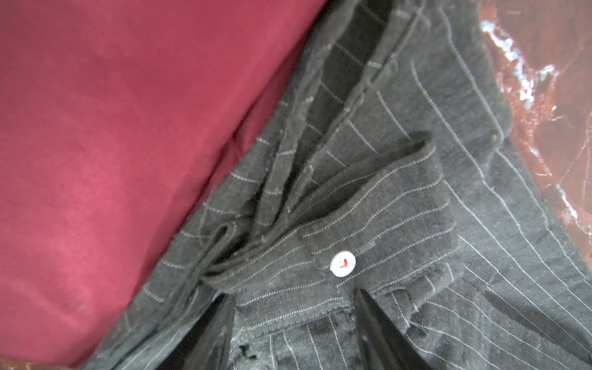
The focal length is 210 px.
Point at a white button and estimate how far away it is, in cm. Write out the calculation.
Pixel: (344, 260)
Endpoints: (334, 274), (351, 253)
Span in pixels = sqrt((351 - 334)^2 + (274 - 253)^2) = 27 px
True span: about 1.1 cm
Depth = focal length * true span / span in pixels = 210 * 1.1 / 27 = 8.6 cm
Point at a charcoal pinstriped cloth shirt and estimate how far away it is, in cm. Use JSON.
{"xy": [498, 273], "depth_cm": 13.4}
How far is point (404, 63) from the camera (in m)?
0.062
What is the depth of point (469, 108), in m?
0.071
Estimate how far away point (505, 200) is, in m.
0.095
